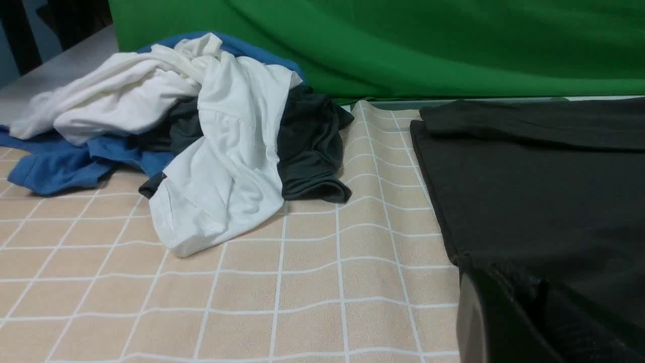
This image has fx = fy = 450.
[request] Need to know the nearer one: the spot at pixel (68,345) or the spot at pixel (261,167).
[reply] the spot at pixel (68,345)
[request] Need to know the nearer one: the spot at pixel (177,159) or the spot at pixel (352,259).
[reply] the spot at pixel (352,259)
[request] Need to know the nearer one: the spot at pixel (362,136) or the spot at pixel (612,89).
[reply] the spot at pixel (362,136)
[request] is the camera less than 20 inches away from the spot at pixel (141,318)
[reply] yes
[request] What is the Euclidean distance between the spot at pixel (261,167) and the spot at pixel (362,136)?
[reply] 5.6 inches
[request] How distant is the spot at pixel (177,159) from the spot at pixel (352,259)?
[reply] 7.8 inches
